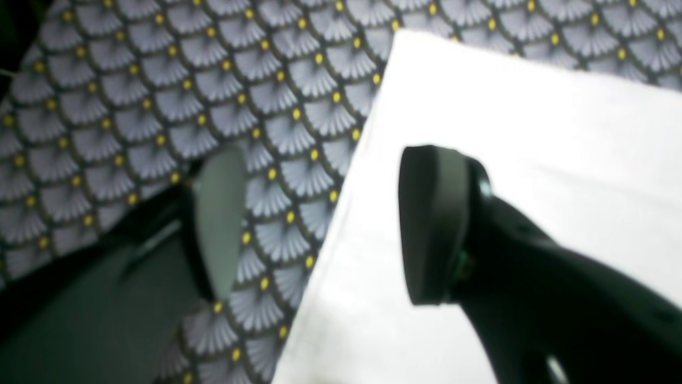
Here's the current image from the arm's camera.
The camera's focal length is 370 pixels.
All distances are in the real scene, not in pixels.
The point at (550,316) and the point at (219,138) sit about 8.2 in from each other.
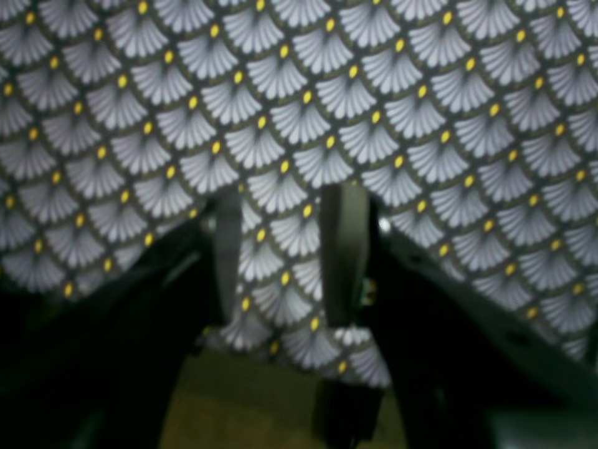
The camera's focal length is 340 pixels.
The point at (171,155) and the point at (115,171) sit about 1.3 in from each other.
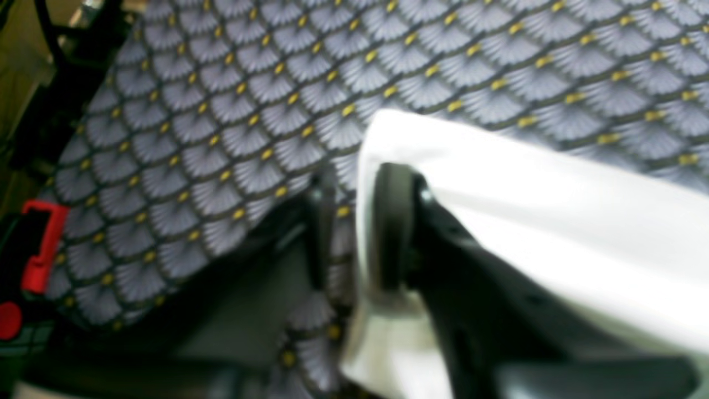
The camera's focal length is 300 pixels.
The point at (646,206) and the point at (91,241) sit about 11.7 in from each other.
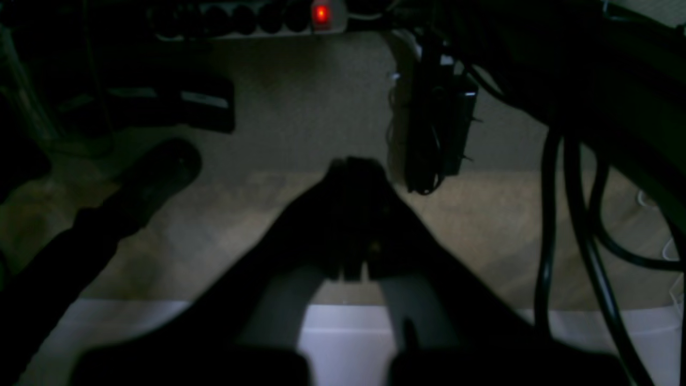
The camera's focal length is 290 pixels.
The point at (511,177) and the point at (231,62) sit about 25.1 in from each other.
